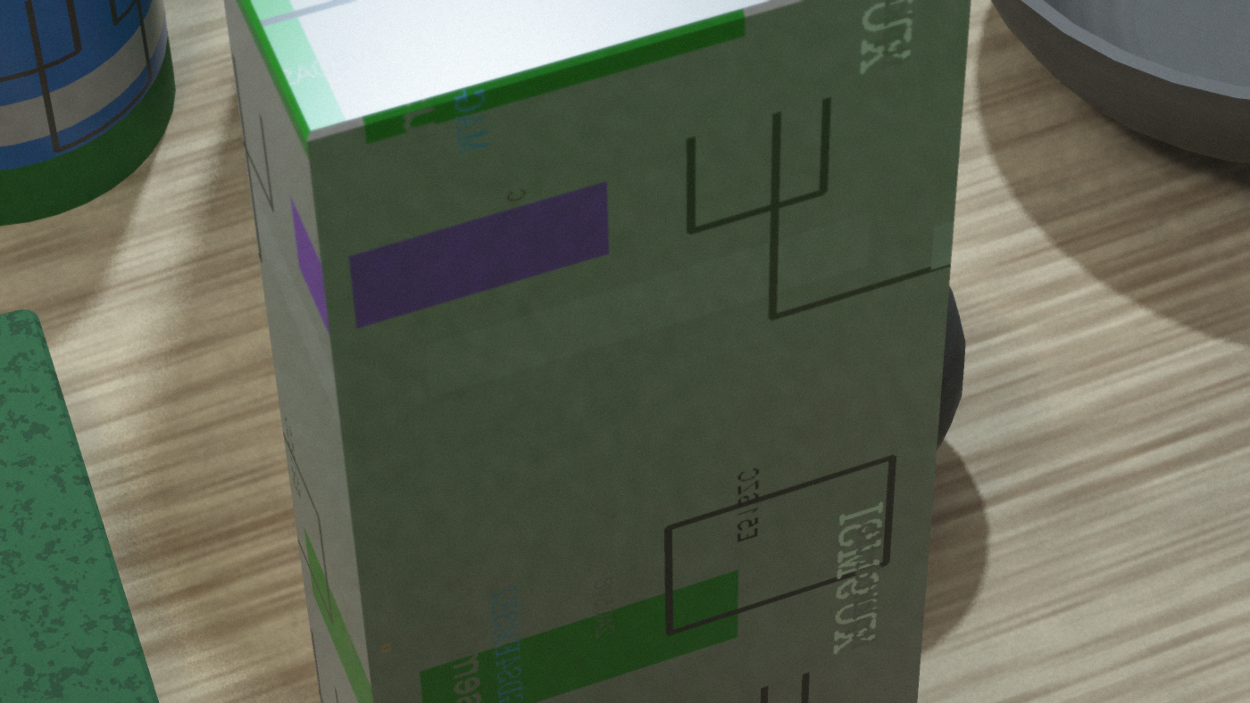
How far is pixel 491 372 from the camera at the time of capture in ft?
1.56

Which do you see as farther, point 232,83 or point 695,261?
point 232,83

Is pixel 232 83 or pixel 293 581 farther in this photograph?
pixel 232 83

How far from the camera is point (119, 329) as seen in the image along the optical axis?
0.67 metres

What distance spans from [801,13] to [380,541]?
0.10 metres

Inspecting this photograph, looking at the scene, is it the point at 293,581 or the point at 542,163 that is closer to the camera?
the point at 542,163

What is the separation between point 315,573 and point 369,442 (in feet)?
0.21

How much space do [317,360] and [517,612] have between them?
0.06 metres

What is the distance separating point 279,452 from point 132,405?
0.03m

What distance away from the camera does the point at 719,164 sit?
1.514ft

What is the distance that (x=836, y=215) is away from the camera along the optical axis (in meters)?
0.48

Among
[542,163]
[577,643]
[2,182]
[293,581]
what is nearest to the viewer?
[542,163]

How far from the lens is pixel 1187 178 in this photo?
693mm

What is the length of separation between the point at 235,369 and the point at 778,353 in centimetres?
19.5

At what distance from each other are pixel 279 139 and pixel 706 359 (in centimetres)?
7.1

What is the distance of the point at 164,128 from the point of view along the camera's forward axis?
27.73 inches

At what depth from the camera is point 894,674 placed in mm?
563

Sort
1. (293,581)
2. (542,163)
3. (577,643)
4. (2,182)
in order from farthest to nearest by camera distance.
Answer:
(2,182) → (293,581) → (577,643) → (542,163)

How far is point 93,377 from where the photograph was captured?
665mm

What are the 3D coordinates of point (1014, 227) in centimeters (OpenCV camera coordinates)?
(7.3, -2.3, 68.5)

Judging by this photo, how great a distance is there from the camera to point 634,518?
509 millimetres

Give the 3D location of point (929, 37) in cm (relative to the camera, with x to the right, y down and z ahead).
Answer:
(3.8, -3.9, 45.8)

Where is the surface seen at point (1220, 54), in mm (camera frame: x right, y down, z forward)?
(115, -57, 708)
